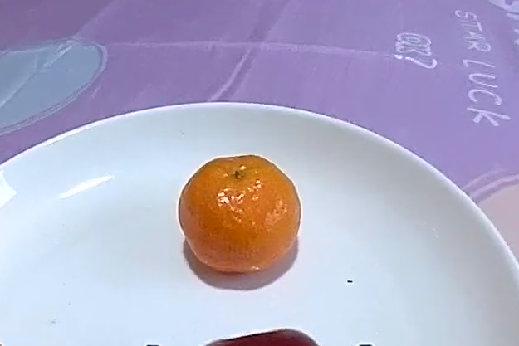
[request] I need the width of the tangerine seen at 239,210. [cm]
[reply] 4.7 centimetres
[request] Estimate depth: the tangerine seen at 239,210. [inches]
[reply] 7.4 inches
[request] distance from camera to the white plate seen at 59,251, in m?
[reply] 0.228 metres
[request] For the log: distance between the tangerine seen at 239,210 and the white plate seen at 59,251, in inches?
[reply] 3.8 inches
